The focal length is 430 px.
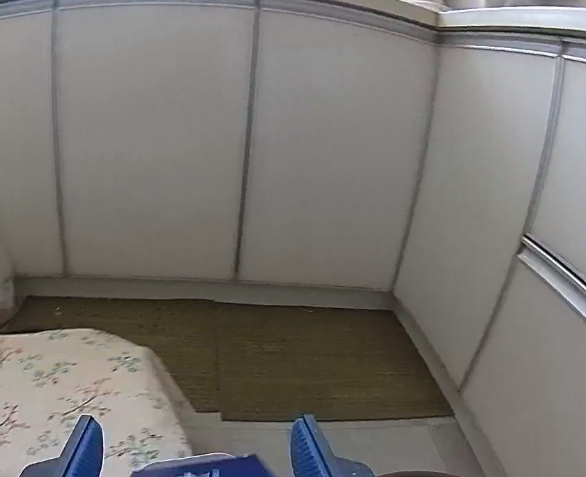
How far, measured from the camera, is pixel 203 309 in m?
1.011

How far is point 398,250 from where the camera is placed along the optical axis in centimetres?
104.5

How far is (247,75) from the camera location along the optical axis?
32.46 inches

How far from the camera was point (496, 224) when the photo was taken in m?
0.696

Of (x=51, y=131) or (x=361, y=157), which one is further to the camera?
(x=361, y=157)

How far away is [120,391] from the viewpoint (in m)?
0.387

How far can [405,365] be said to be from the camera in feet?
3.081

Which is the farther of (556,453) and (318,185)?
(318,185)

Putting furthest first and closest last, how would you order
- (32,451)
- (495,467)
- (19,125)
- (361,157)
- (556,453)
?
(361,157)
(19,125)
(495,467)
(556,453)
(32,451)

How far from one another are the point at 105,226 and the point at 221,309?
13.55 inches

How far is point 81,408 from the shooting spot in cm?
35.4

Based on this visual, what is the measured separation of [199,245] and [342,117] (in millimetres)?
424

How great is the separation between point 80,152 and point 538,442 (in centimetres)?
98.1

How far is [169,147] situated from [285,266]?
1.250ft

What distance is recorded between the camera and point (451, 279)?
2.716 ft

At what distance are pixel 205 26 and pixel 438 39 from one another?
0.502 meters

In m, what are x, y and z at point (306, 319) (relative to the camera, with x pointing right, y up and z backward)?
(0.034, -0.196, -1.050)

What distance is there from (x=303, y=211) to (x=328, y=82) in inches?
11.48

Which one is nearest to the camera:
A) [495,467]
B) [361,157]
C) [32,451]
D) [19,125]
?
[32,451]

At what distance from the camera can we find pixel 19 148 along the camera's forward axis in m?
0.766

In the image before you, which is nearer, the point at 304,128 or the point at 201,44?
the point at 201,44

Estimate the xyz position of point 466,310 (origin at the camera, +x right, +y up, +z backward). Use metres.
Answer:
(0.334, -0.121, -0.764)

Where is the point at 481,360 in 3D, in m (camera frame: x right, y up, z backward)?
(0.346, -0.196, -0.694)
